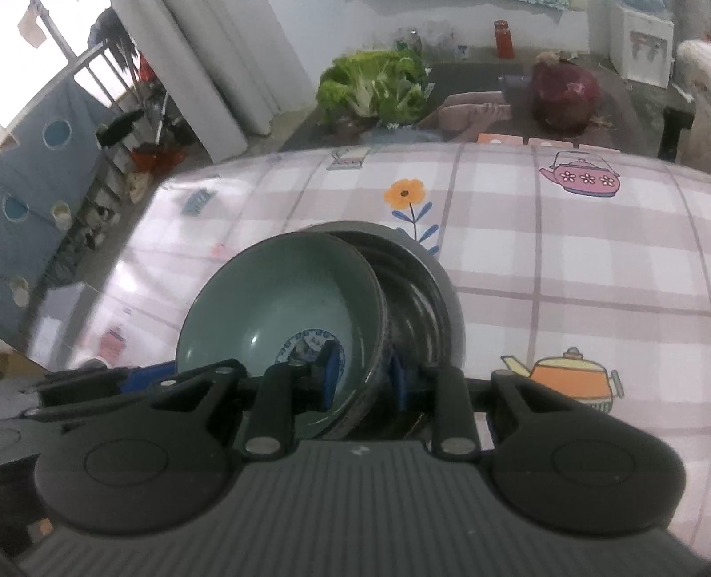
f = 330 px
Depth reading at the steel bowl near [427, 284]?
0.159 m.
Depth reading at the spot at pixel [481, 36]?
1.350 m.
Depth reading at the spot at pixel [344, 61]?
0.422 m.
